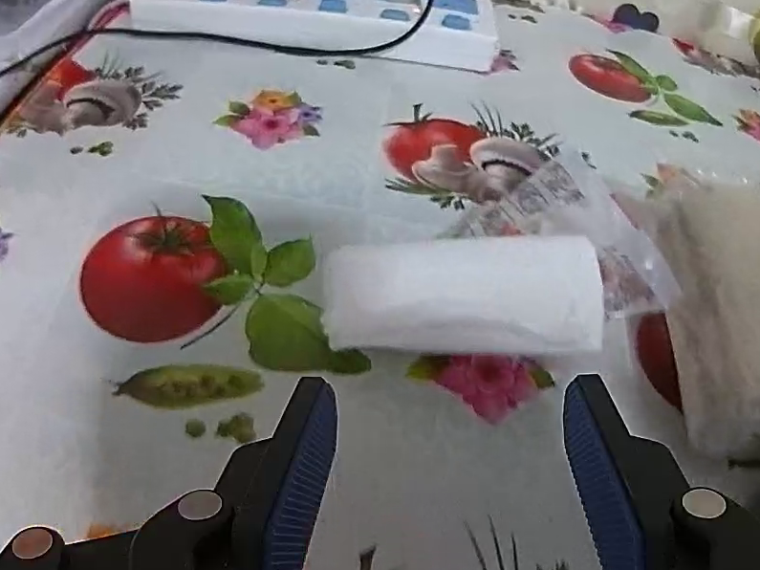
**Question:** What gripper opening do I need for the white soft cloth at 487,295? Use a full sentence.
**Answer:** The span of the white soft cloth at 487,295 from edge to edge is 41 mm.

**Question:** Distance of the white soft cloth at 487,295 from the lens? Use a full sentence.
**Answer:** The camera is separated from the white soft cloth at 487,295 by 205 mm.

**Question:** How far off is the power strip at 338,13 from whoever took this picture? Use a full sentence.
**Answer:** The photo places the power strip at 338,13 at a depth of 363 mm.

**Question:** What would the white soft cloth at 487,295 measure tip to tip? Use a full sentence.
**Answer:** The longest visible dimension of the white soft cloth at 487,295 is 102 mm.

